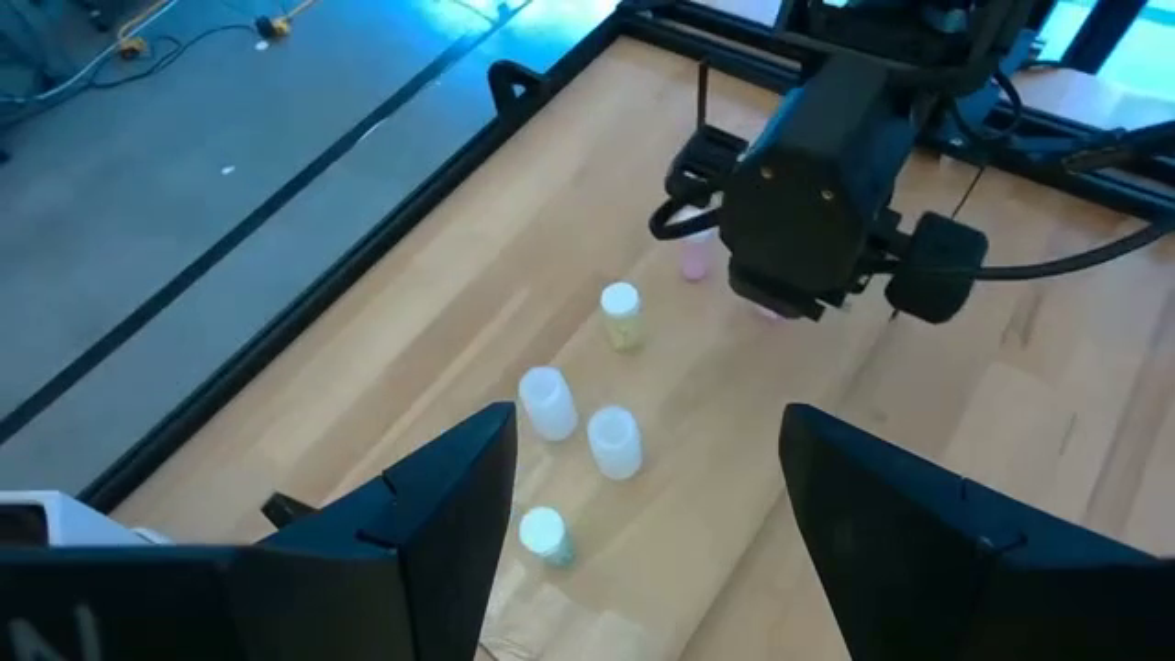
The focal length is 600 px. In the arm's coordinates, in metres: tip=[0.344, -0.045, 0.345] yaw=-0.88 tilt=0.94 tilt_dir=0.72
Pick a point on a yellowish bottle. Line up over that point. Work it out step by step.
Yellowish bottle: at (621, 296)
Spot straight below the gripper: (631, 651)
Error right in the image ~ 0.000 m
Error up in the image ~ 0.214 m
Image right, in the arm's axes = (cos(yaw), sin(yaw)) = (cos(-0.88), sin(-0.88)) = (0.637, -0.771)
Image up, in the arm's axes = (-sin(yaw), cos(yaw)) = (0.771, 0.637)
Move = error right * image right + error up * image up = 0.000 * (0.637, -0.771) + 0.214 * (0.771, 0.637) = (0.165, 0.136) m
Target = tip + move = (0.344, -0.045) + (0.165, 0.136) = (0.509, 0.091) m
Distance to move = sqrt(0.165**2 + 0.136**2) = 0.214 m
Already lined up (within 0.02 m)? 0.214 >= 0.02, so no
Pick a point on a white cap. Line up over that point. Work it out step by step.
White cap: at (614, 432)
Spot straight below the gripper: (631, 651)
Error right in the image ~ -0.008 m
Error up in the image ~ 0.113 m
Image right, in the arm's axes = (cos(yaw), sin(yaw)) = (cos(-0.88), sin(-0.88)) = (0.637, -0.771)
Image up, in the arm's axes = (-sin(yaw), cos(yaw)) = (0.771, 0.637)
Move = error right * image right + error up * image up = -0.008 * (0.637, -0.771) + 0.113 * (0.771, 0.637) = (0.082, 0.078) m
Target = tip + move = (0.344, -0.045) + (0.082, 0.078) = (0.426, 0.033) m
Distance to move = sqrt(0.082**2 + 0.078**2) = 0.113 m
Already lined up (within 0.02 m)? 0.113 >= 0.02, so no
